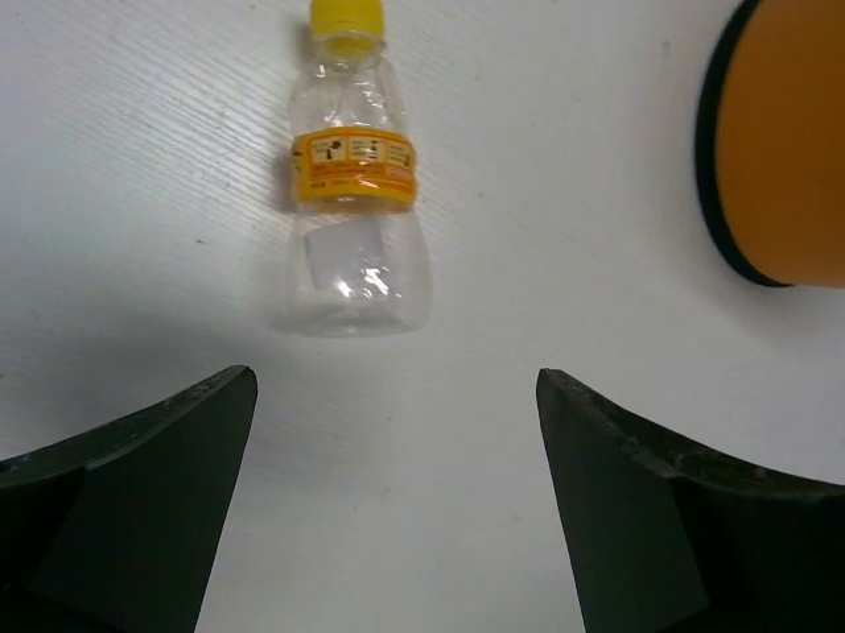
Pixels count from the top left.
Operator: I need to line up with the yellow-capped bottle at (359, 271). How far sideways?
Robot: 0.7 inches left.
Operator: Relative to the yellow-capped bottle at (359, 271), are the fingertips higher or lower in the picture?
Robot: Lower.
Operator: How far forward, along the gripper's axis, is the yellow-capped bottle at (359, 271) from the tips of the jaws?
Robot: 2.9 inches.
